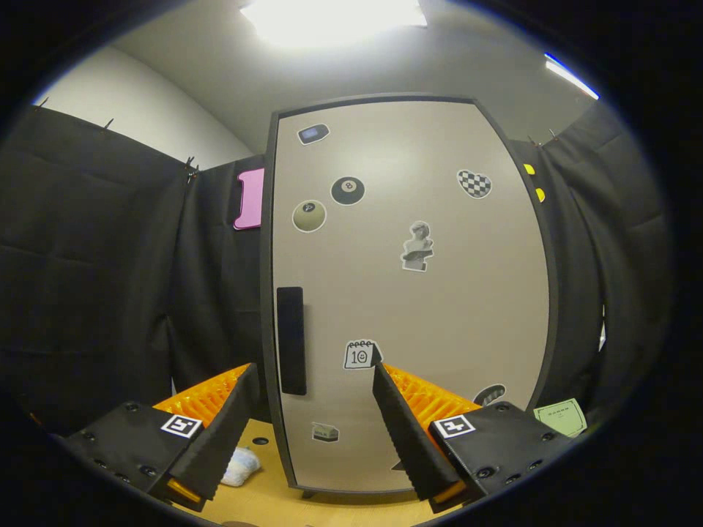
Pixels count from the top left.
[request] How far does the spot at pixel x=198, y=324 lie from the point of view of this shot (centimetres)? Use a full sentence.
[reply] The spot at pixel x=198, y=324 has a depth from the camera of 75.0 centimeters.
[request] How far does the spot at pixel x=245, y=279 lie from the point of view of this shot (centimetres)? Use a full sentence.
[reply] The spot at pixel x=245, y=279 has a depth from the camera of 81.8 centimeters.
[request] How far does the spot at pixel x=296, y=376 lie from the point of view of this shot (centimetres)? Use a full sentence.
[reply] The spot at pixel x=296, y=376 has a depth from the camera of 24.3 centimeters.
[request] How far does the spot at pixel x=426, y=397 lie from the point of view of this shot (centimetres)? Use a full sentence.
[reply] The spot at pixel x=426, y=397 has a depth from the camera of 10.1 centimeters.
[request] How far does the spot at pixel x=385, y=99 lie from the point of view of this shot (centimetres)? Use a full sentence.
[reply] The spot at pixel x=385, y=99 has a depth from the camera of 31.0 centimeters.
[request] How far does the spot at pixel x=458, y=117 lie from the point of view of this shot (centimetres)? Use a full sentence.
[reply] The spot at pixel x=458, y=117 has a depth from the camera of 27.9 centimeters.
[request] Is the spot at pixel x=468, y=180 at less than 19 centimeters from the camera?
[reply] no
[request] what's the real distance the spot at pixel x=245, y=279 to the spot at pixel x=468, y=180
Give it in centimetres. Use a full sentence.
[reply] The estimated distance from the spot at pixel x=468, y=180 to the spot at pixel x=245, y=279 is 80.9 centimeters.
